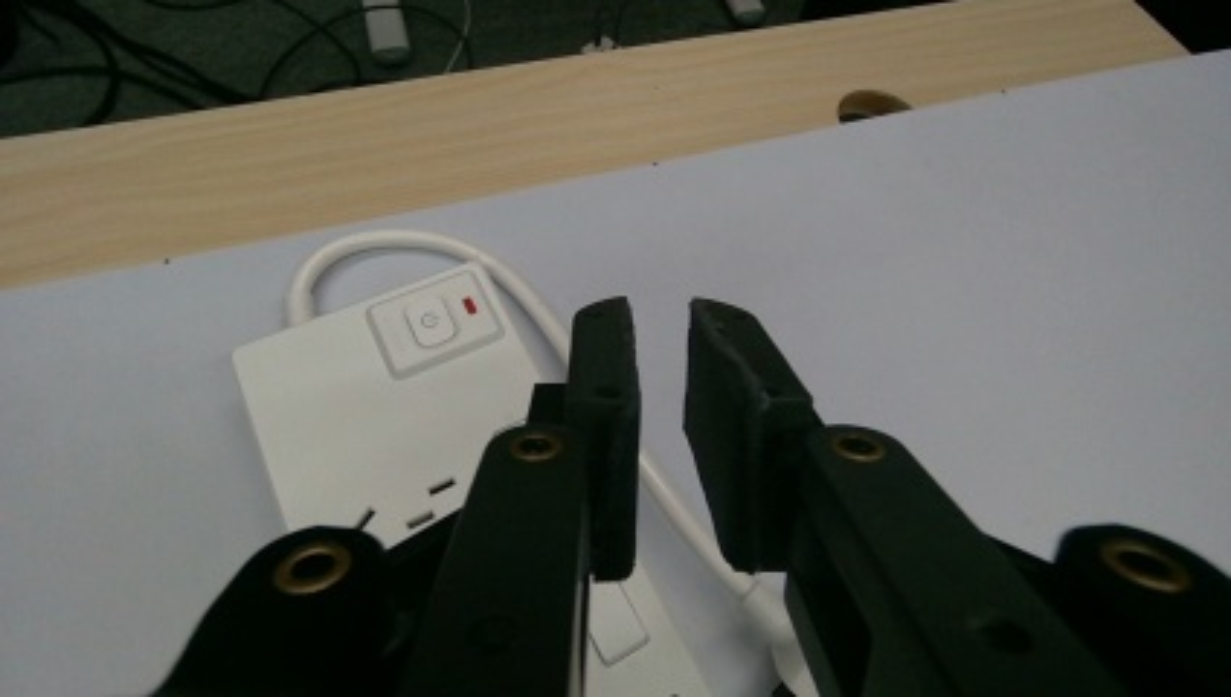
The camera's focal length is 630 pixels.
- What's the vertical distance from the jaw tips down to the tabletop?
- Approximately 11.3 centimetres
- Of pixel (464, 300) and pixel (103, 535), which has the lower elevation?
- Pixel (103, 535)
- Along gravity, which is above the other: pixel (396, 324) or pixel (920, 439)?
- Pixel (396, 324)
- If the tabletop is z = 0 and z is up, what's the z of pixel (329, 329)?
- Approximately 2.3 centimetres
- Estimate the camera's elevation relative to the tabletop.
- Approximately 21.1 centimetres
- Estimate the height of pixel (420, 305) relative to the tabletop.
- Approximately 2.6 centimetres
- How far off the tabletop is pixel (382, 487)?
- Approximately 2.3 centimetres
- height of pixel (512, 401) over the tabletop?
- Approximately 2.4 centimetres
